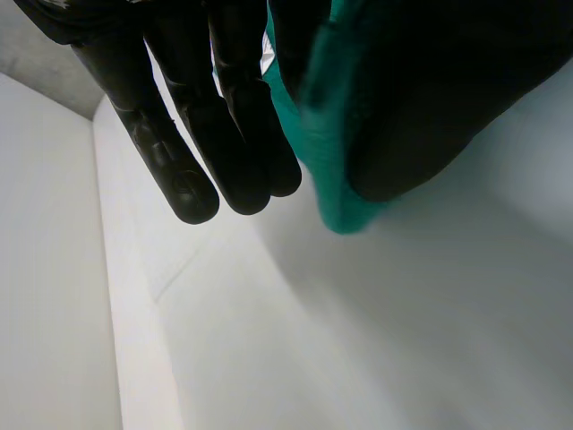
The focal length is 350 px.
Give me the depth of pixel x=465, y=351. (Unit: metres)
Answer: ~0.130 metres.
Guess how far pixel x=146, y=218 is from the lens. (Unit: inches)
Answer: ~14.5 inches.
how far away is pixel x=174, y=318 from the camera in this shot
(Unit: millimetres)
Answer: ~273 millimetres.
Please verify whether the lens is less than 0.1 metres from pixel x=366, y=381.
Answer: No.
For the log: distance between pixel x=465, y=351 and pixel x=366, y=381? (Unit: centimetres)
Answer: ~4.4 centimetres.
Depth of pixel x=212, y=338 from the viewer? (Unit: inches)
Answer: ~9.2 inches.
